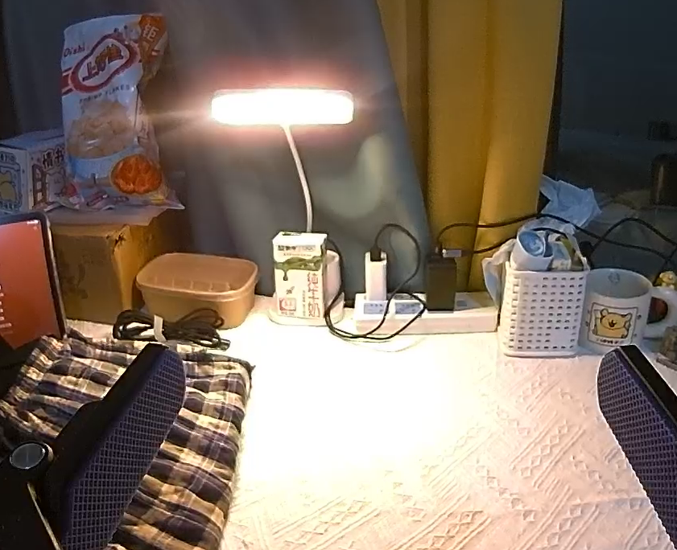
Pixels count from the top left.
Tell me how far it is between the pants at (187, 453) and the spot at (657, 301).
55.9 cm

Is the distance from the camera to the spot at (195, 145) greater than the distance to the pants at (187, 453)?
yes

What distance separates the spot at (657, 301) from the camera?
53.3 cm

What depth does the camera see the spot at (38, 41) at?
64.5 cm

